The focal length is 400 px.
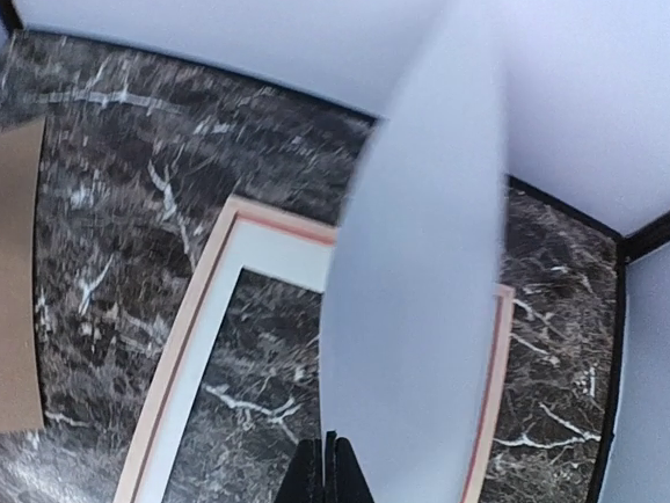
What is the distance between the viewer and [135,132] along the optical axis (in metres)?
0.441

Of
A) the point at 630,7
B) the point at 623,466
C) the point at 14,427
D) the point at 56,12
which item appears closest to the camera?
the point at 630,7

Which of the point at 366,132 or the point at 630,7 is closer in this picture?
the point at 630,7

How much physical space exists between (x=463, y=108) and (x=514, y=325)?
257 mm

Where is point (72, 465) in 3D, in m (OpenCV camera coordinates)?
(-0.255, 0.210, 0.290)

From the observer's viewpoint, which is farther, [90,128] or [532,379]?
[90,128]

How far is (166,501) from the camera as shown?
29.8cm

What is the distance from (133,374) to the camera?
0.339 metres

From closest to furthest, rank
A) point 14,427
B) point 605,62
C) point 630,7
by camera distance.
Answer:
point 630,7
point 14,427
point 605,62

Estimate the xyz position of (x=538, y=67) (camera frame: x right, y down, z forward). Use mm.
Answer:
(227, -203, 370)

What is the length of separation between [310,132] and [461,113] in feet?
0.610

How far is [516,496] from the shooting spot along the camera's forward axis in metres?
0.349

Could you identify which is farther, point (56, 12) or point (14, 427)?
point (56, 12)

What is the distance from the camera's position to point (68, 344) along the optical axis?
335 millimetres

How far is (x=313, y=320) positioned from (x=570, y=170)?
1.312ft

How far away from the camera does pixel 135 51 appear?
49.5 centimetres

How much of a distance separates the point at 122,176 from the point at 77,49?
0.294 m

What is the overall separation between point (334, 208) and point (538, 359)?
0.299 m

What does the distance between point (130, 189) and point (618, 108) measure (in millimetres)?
578

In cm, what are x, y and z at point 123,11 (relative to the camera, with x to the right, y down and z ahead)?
(-31.1, -35.8, 45.7)

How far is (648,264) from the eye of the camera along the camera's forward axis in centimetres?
49.7

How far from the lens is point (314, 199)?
44.4cm

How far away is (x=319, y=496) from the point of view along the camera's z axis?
0.243 feet
